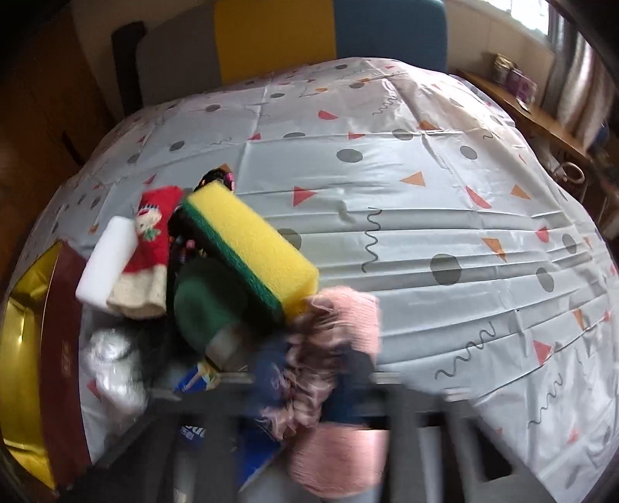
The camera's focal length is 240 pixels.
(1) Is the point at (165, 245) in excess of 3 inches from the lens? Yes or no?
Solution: Yes.
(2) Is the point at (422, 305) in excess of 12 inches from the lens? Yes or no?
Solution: No.
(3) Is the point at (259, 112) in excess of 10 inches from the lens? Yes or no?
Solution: Yes.
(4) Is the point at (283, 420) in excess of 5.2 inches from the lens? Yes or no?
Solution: No.
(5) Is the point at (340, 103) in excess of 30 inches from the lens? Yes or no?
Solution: No.
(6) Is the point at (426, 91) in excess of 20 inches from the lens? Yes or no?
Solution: No.
